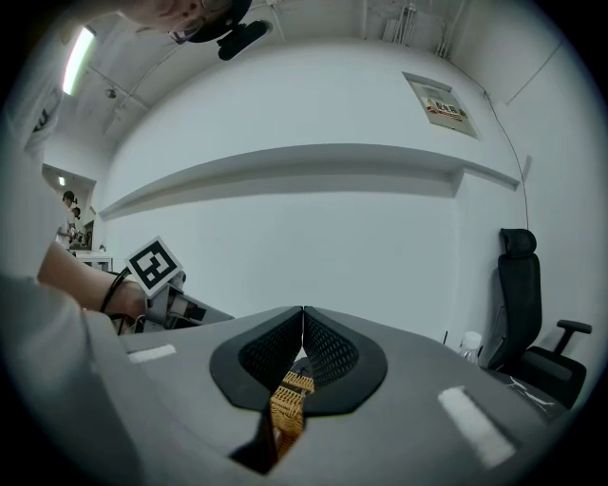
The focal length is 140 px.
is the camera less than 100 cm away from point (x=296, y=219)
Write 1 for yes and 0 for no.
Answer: 1
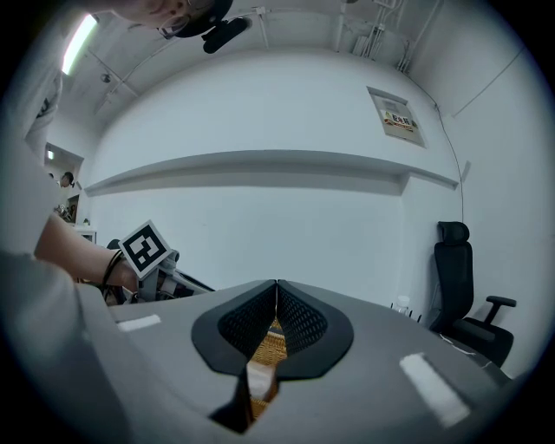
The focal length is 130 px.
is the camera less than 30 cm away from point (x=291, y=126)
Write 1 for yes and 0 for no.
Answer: 0
